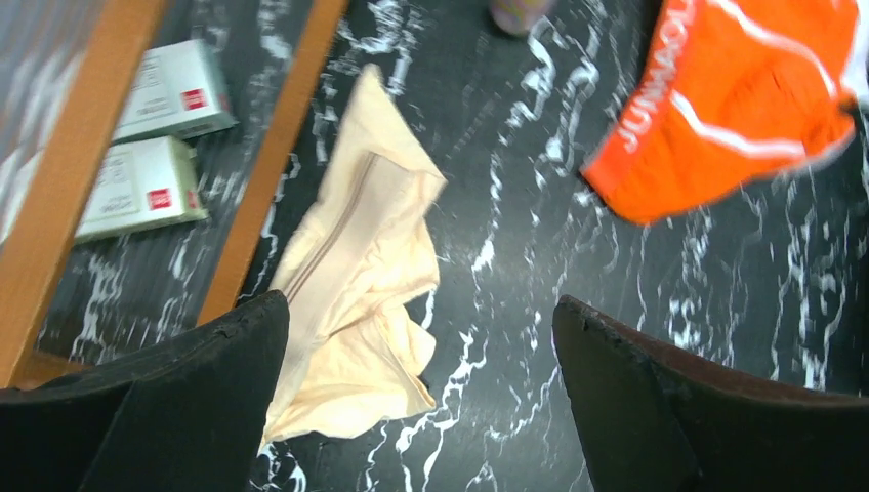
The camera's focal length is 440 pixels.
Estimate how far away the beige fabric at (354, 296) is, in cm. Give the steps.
Physical span ≈ 28.7 cm
Opposite edges: (347, 437), (367, 67)
Span in pixels = sqrt((367 - 347)^2 + (437 - 67)^2) = 371 px
Distance from the camera = focal length * physical span / span in pixels = 440 * 28.7 / 371 = 34.0 cm
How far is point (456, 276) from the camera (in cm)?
36.5
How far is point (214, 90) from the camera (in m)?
0.305
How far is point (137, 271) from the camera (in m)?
0.325
